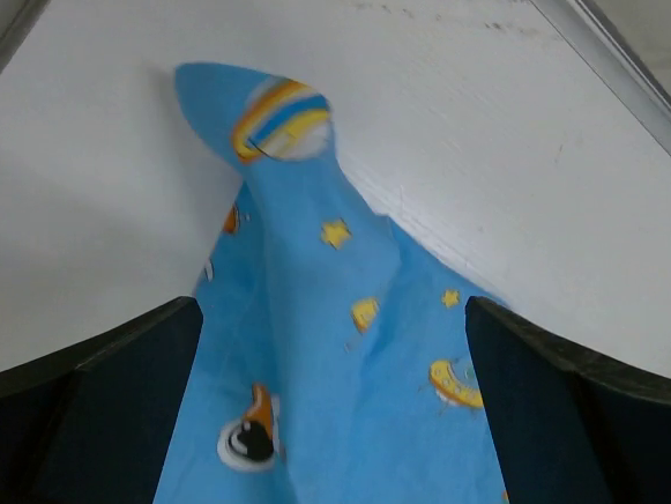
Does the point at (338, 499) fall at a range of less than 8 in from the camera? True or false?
false
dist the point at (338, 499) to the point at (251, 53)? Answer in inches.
10.9 in
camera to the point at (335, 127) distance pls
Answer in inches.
10.5 in
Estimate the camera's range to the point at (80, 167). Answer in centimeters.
22.5 cm
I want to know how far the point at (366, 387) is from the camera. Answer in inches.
11.3 in
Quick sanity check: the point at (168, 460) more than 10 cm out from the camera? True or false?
true
